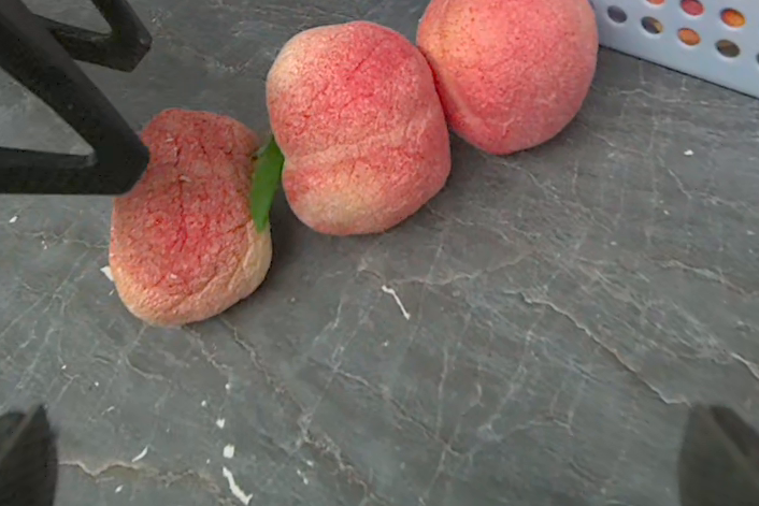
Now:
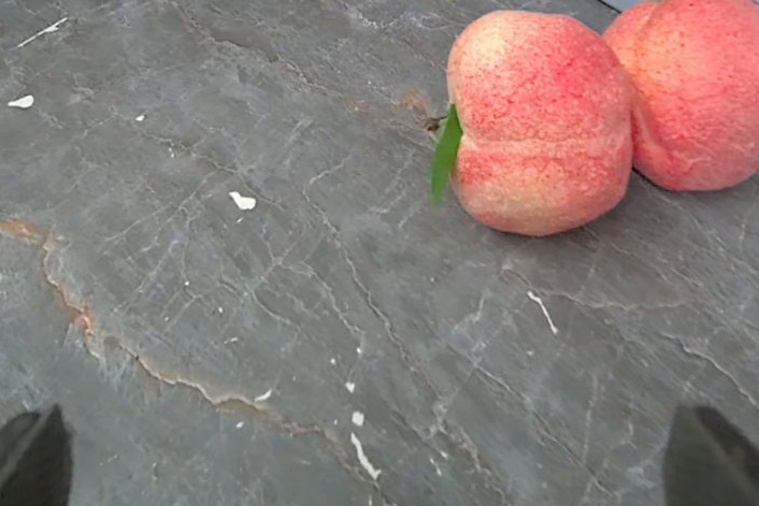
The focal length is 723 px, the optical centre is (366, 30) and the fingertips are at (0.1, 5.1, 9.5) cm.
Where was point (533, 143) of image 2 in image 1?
[336, 149]
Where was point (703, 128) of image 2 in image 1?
[505, 91]
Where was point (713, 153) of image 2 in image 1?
[521, 111]
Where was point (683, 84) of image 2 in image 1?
[479, 55]
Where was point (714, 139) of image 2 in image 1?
[517, 99]
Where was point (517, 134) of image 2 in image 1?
[320, 145]
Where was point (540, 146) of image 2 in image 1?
[343, 150]
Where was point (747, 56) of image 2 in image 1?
[530, 16]
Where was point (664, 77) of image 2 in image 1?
[464, 53]
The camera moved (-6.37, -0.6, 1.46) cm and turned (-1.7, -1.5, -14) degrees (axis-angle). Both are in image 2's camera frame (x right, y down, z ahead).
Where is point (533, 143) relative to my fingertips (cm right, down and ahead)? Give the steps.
Match in image 1: (336, 149)
Lens distortion: small
Without the rotation = (336, 149) rotated by (1.7, 1.5, 14) degrees = (330, 119)
Parallax in x = 330 - 533 = -203 px
Pixels from centre = 330 - 366 = -36 px
Depth = (focal length * move right - pixels from centre * move ahead) / parallax = (723 * (-6.37) - (-36) * 1.46) / (-203) = (-4605.51 - (-52.56)) / (-203) = -4552.95 / (-203) = 22.4 cm
Right of the camera ≈ 5.2 cm
Down from the camera ≈ 3.3 cm
Offset = (right, down, depth) - fingertips = (5.2, 3.3, 22.4) - (0.1, 5.1, 9.5) = (5.1, -1.8, 12.9) cm
Would the fingertips close on that exact spot? no
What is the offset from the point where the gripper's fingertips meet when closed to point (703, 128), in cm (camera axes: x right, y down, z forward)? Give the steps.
Match in image 1: (505, 91)
Lens distortion: small
Without the rotation = (505, 91) rotated by (1.7, 1.5, 14) degrees = (508, 104)
Parallax in x = 508 - 703 = -195 px
Pixels from centre = 508 - 366 = 142 px
Depth = (focal length * move right - pixels from centre * move ahead) / parallax = (723 * (-6.37) - 142 * 1.46) / (-195) = (-4605.51 - 207.32) / (-195) = -4812.83 / (-195) = 24.7 cm
Right of the camera ≈ 11.6 cm
Down from the camera ≈ 3.1 cm
Offset = (right, down, depth) - fingertips = (11.6, 3.1, 24.7) - (0.1, 5.1, 9.5) = (11.5, -2.0, 15.2) cm
Would the fingertips close on that exact spot? no
